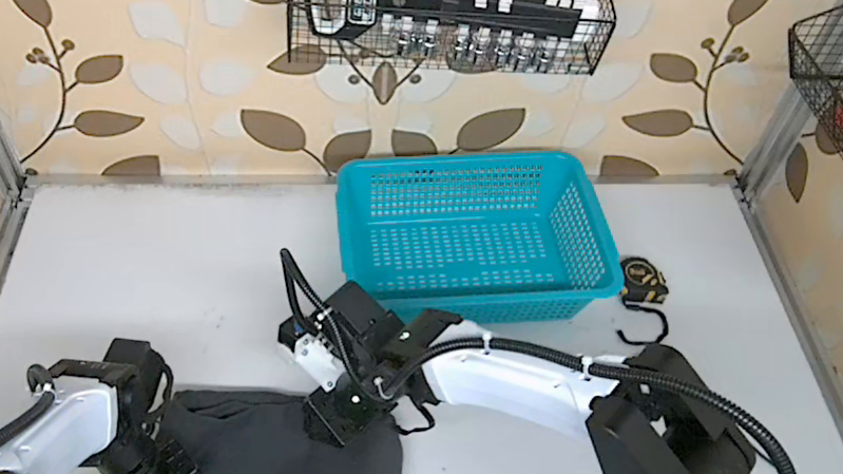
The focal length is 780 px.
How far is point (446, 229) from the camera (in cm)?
116.9
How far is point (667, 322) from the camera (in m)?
1.058
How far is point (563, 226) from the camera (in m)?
1.115
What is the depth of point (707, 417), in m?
0.553
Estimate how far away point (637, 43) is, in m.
1.066
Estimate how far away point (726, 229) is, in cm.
119.1
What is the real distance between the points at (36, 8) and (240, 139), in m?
0.340
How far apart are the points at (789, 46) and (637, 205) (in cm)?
37.7
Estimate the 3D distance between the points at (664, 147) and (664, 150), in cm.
0.7
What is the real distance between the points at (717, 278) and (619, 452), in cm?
69.8
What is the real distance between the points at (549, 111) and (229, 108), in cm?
48.0
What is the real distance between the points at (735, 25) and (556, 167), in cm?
29.9
